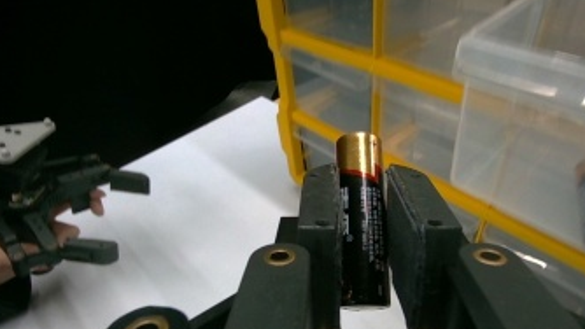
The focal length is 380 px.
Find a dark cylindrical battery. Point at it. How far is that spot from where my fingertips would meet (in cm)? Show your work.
Where the fingertips would meet: pixel (360, 195), depth ≈ 11.2 cm
Dark cylindrical battery: pixel (365, 279), depth ≈ 8.4 cm
Ahead = object depth - fingertip depth = 8.4 - 11.2 = -2.8 cm
Right of the fingertips ≈ -0.1 cm
Down from the fingertips ≈ 1.7 cm
Total distance = sqrt(ahead^2 + right^2 + down^2) = sqrt((-2.8)^2 + (-0.1)^2 + 1.7^2) = 3.3 cm
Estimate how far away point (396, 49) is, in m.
0.300
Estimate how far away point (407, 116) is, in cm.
32.6
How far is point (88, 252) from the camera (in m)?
0.314
